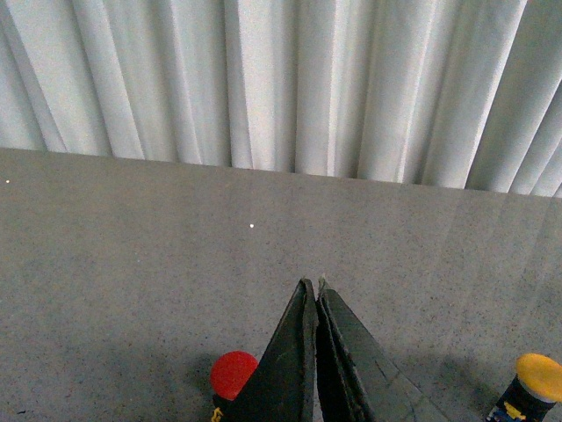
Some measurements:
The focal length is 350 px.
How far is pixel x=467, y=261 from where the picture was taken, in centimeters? ~49.9 centimeters
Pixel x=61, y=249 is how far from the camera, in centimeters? ~51.6 centimeters
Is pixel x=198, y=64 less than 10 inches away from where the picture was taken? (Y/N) N
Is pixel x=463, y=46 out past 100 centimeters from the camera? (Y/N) N
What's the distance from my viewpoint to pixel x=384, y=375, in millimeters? ~64 millimeters
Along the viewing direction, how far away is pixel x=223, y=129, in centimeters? ~72.6 centimeters
